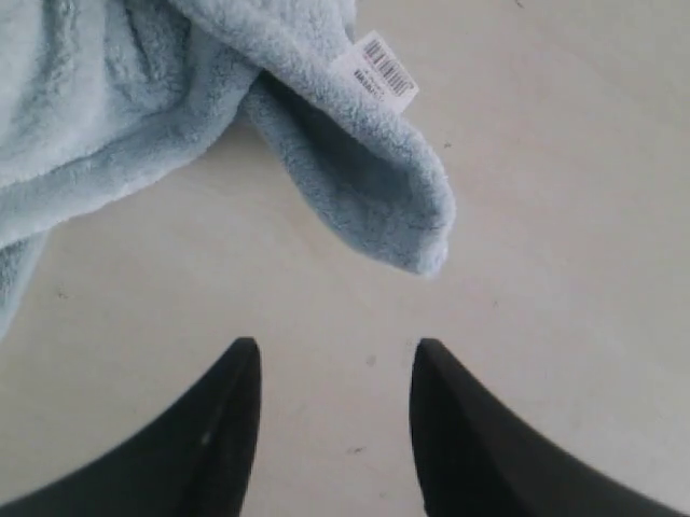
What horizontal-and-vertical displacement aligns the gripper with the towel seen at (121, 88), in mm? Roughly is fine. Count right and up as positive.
-77, +55
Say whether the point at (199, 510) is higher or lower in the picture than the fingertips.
lower
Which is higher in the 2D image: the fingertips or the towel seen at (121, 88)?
the towel seen at (121, 88)
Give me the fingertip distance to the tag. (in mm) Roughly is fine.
122
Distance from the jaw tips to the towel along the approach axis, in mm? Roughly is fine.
95
